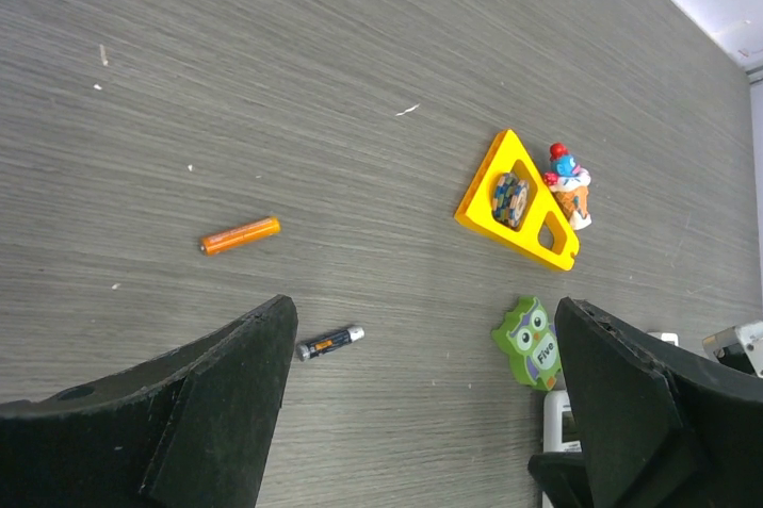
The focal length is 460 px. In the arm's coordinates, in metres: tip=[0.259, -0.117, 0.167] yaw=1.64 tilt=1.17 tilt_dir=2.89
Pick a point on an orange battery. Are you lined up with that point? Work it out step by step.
Orange battery: at (258, 230)
Going straight down, the gripper lands at: (276, 324)
Offset right in the image: about -0.017 m
Offset up in the image: about 0.052 m
Image right, in the arm's axes = (cos(yaw), sin(yaw)) = (cos(1.64), sin(1.64)) = (-0.069, 0.998)
Image up, in the arm's axes = (-sin(yaw), cos(yaw)) = (-0.998, -0.069)
Move = offset right * image right + offset up * image up = -0.017 * (-0.069, 0.998) + 0.052 * (-0.998, -0.069) = (-0.051, -0.021) m
New position = tip + move = (0.259, -0.117) + (-0.051, -0.021) = (0.208, -0.138) m
Length of the move = sqrt((-0.051)^2 + (-0.021)^2) = 0.055 m
Lined up (within 0.02 m)? 0.055 >= 0.02, so no
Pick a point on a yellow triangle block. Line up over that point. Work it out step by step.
Yellow triangle block: at (506, 159)
Going straight down, the gripper lands at: (276, 324)
Offset right in the image: about 0.174 m
Offset up in the image: about 0.139 m
Image right, in the arm's axes = (cos(yaw), sin(yaw)) = (cos(1.64), sin(1.64)) = (-0.069, 0.998)
Image up, in the arm's axes = (-sin(yaw), cos(yaw)) = (-0.998, -0.069)
Move = offset right * image right + offset up * image up = 0.174 * (-0.069, 0.998) + 0.139 * (-0.998, -0.069) = (-0.151, 0.164) m
New position = tip + move = (0.259, -0.117) + (-0.151, 0.164) = (0.108, 0.047) m
Length of the move = sqrt((-0.151)^2 + 0.164^2) = 0.223 m
Already lined up (within 0.02 m)? 0.223 >= 0.02, so no
